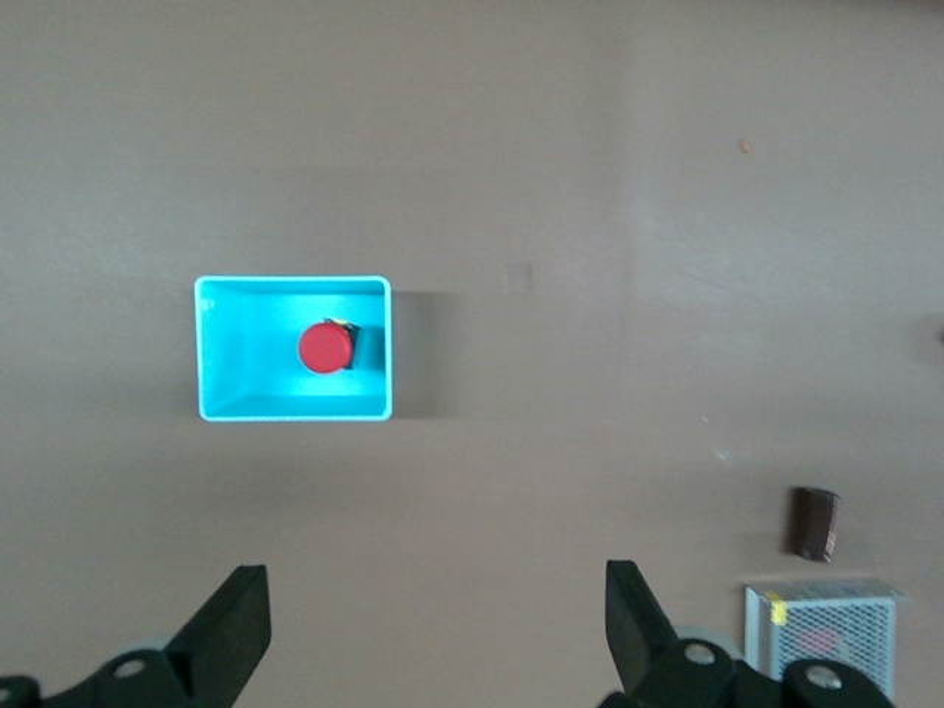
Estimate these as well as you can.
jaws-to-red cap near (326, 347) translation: left: 0.100 m; up: 0.049 m; forward: 0.259 m
